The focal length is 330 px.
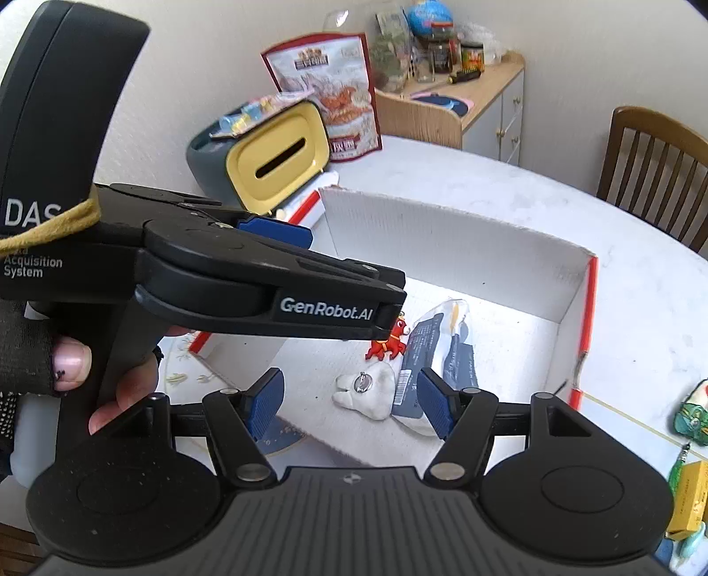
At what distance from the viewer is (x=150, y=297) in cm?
7.2

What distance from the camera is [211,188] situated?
0.45 m

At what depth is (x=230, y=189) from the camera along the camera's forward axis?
1.340 feet

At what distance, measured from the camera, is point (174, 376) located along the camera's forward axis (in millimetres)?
361

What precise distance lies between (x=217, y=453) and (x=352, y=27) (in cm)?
74.6

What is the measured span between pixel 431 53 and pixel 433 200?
21.43 inches

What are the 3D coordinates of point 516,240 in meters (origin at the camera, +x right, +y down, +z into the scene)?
(0.141, -0.047, 0.256)

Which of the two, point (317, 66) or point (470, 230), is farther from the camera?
point (317, 66)

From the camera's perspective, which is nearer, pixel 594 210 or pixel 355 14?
pixel 594 210

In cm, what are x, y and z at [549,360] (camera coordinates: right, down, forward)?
(19.5, 6.4, 27.9)

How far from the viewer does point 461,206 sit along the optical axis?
1.412 ft

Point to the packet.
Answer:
[447, 355]

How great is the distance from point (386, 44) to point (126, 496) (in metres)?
0.85

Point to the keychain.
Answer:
(390, 346)

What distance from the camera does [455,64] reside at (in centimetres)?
69.9

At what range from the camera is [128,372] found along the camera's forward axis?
114 mm

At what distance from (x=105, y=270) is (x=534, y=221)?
45.5 centimetres

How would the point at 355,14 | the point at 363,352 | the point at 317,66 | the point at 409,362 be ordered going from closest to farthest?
the point at 409,362 < the point at 363,352 < the point at 317,66 < the point at 355,14

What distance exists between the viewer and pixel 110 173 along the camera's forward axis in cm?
39.4

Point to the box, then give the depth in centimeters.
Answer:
(447, 235), 29.6 centimeters
